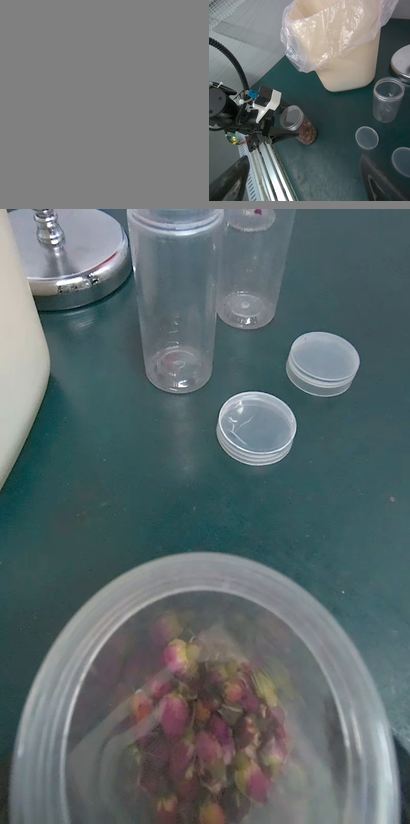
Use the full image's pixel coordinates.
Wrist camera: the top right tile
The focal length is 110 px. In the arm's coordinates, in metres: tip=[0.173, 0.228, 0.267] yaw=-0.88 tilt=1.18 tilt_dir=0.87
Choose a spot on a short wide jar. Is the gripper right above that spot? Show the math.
Short wide jar: at (298, 125)
Going straight down, the gripper lands at: (345, 184)
Offset right in the image ≈ -0.073 m
Offset up in the image ≈ 0.105 m
Image right, in the arm's axes = (cos(yaw), sin(yaw)) = (cos(-0.88), sin(-0.88)) = (0.637, -0.771)
Image up, in the arm's axes = (-sin(yaw), cos(yaw)) = (0.771, 0.637)
Move = offset right * image right + offset up * image up = -0.073 * (0.637, -0.771) + 0.105 * (0.771, 0.637) = (0.034, 0.123) m
Target = tip + move = (0.173, 0.228) + (0.034, 0.123) = (0.207, 0.351) m
Distance to move = sqrt(0.034^2 + 0.123^2) = 0.128 m
Lined up (within 0.02 m)? 0.128 >= 0.02, so no
